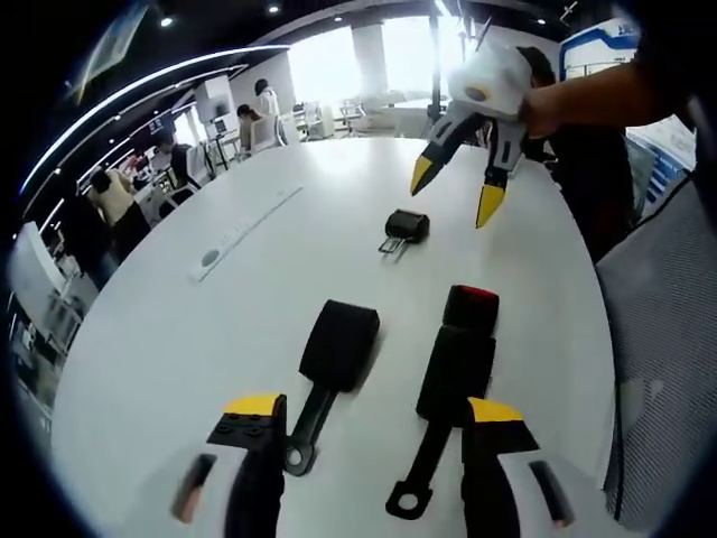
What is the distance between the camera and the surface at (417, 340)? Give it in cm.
It's roughly 20.8 centimeters from the lens.

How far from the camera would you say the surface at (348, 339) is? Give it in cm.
Approximately 18.8 centimeters.

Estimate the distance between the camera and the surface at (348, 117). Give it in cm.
Around 344.1 centimeters.

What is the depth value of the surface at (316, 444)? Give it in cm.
About 15.2 centimeters from the camera.

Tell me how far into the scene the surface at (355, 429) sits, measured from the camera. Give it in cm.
Close to 16.0 centimeters.

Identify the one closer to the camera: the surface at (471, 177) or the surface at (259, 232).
It's the surface at (259, 232).

